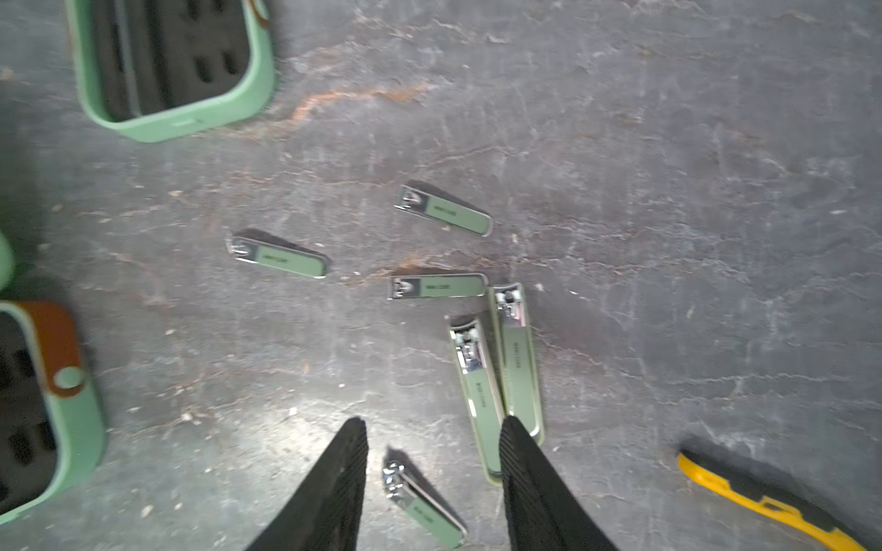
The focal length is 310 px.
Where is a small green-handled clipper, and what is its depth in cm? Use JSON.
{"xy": [519, 372], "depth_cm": 17.4}
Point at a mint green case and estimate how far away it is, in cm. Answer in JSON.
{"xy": [240, 104], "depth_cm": 18.4}
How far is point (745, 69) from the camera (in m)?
0.190
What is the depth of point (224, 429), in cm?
18.4
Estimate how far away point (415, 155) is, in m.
0.193
